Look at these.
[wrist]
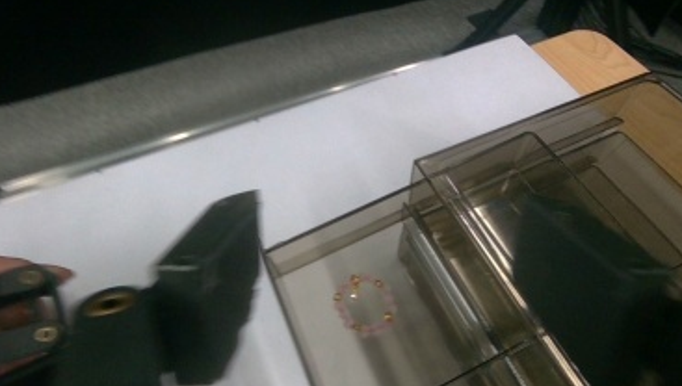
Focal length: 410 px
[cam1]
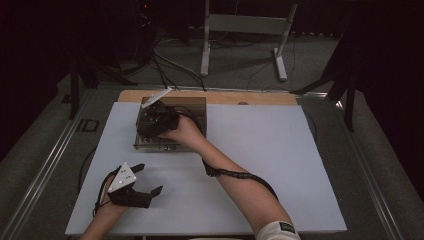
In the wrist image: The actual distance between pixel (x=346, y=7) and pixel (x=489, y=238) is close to 122.7 centimetres.
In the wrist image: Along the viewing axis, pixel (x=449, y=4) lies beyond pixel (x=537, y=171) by 110.5 centimetres.
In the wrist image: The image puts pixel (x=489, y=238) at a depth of 15.2 centimetres.
